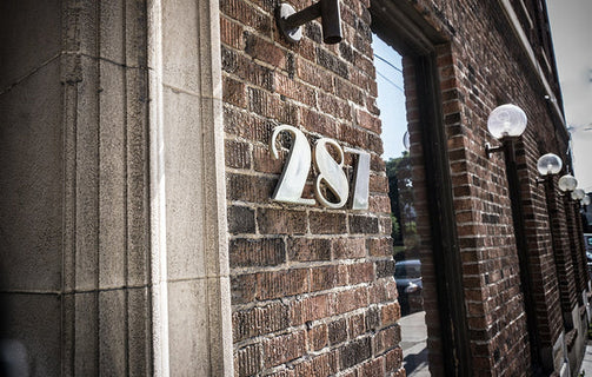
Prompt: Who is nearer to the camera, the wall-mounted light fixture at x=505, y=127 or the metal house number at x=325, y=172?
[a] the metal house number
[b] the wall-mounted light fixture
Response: a

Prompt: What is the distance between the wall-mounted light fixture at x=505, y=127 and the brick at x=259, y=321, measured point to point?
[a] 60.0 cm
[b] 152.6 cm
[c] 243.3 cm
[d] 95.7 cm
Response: c

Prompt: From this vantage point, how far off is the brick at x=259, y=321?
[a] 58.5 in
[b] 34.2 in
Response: a

